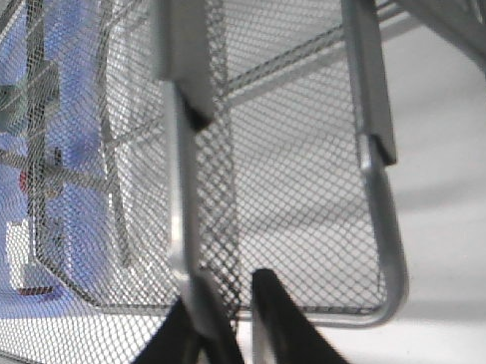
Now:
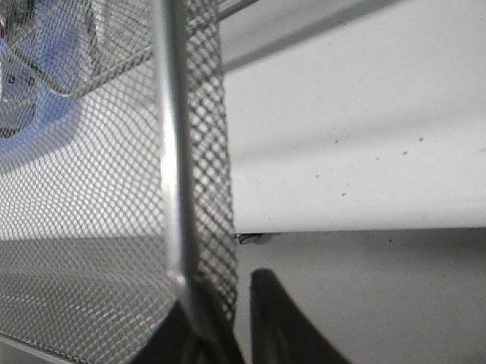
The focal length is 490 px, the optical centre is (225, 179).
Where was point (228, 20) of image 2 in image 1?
hidden
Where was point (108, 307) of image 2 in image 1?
out of view
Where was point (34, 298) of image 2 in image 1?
out of view
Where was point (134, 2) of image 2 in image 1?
hidden
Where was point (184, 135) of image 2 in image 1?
moved
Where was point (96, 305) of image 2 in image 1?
out of view
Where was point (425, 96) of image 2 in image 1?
out of view
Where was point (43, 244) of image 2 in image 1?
out of view
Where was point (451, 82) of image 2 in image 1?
out of view
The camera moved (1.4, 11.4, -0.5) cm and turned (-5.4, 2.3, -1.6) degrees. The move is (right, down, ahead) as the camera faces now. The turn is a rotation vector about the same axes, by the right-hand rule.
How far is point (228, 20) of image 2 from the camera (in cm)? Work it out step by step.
Match in image 1: hidden, so can't triangulate
Depth by eye ≈ 26.0 cm
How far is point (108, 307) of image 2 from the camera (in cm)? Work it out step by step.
Match in image 1: out of view, so can't triangulate
Depth by eye ≈ 18.9 cm
